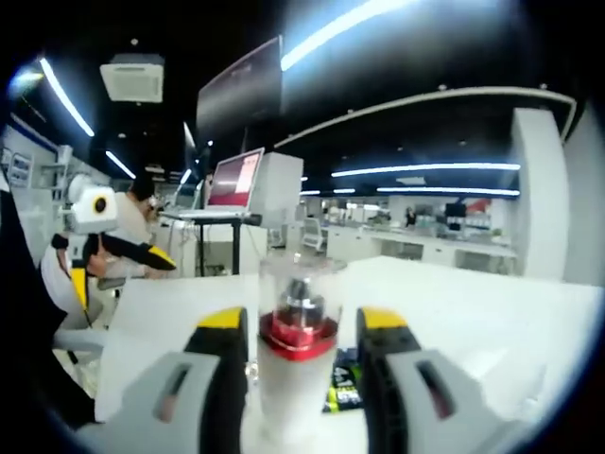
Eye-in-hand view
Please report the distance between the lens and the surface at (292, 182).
5.02 meters
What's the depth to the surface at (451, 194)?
3.95 meters
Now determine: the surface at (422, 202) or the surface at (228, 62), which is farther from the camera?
the surface at (422, 202)
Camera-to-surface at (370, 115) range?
2.89 meters
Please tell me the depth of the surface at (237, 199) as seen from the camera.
0.69 meters
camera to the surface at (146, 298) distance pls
0.30 meters
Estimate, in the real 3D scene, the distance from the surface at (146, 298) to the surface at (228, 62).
2.60 meters
